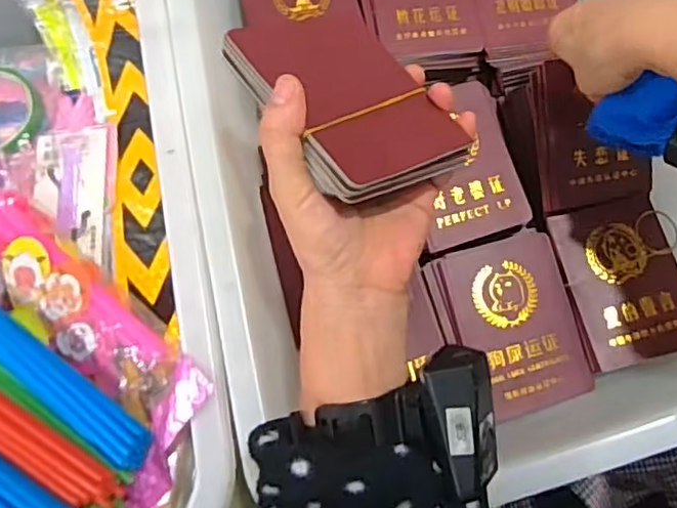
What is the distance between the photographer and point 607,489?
515mm

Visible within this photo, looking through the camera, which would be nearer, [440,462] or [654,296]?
[440,462]

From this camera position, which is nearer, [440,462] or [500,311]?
[440,462]

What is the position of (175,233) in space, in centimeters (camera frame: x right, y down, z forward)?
(-9.9, -1.6, 42.9)

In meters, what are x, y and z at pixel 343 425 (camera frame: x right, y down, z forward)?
(0.006, 0.081, 0.330)

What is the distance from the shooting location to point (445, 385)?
0.320m

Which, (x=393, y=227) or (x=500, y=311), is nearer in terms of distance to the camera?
(x=393, y=227)

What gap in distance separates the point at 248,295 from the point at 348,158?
0.494 ft

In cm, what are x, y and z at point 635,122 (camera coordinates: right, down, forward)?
(19.6, -8.5, 38.5)

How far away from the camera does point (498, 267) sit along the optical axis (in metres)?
0.473

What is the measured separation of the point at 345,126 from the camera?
0.316 meters

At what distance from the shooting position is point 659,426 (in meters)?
0.369

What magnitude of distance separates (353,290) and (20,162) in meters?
0.332

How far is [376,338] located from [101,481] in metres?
0.186

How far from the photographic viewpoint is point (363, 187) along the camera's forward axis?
298 millimetres

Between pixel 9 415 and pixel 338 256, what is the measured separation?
0.247 metres

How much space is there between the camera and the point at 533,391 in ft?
1.517

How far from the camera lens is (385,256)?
0.333 m

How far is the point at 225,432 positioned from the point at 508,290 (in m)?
0.212

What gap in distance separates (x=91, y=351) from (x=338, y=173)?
244 mm

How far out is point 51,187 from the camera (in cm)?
53.2
